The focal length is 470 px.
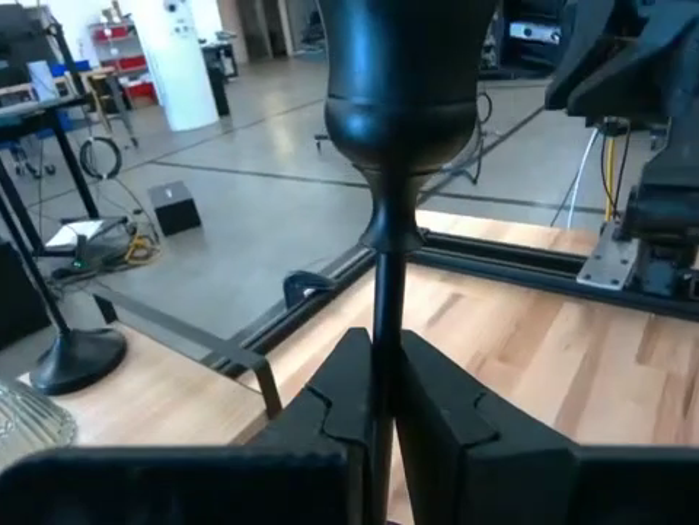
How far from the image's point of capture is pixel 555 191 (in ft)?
9.765

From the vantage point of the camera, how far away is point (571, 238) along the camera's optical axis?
0.709 metres

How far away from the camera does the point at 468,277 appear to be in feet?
2.179

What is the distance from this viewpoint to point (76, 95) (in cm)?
279.2

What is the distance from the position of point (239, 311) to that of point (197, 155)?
3.256m

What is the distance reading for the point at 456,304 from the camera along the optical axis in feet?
2.016

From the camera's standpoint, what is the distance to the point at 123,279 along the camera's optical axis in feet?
9.034

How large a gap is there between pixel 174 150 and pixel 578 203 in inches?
165.39

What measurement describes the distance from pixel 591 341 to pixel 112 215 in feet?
11.783

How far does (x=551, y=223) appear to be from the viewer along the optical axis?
2604mm

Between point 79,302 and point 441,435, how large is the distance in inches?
114.85

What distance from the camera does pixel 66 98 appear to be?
2755 mm

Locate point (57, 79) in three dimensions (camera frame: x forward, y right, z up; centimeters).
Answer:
(282.4, -178.3, 111.5)

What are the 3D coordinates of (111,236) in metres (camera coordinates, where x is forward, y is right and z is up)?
(3.179, -1.628, 0.174)

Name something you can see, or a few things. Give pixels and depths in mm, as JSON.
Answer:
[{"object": "black holder", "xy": [395, 174], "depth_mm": 84}]

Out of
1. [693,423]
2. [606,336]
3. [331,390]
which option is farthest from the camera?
[606,336]

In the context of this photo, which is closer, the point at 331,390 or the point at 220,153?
the point at 331,390

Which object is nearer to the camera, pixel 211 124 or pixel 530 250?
pixel 530 250
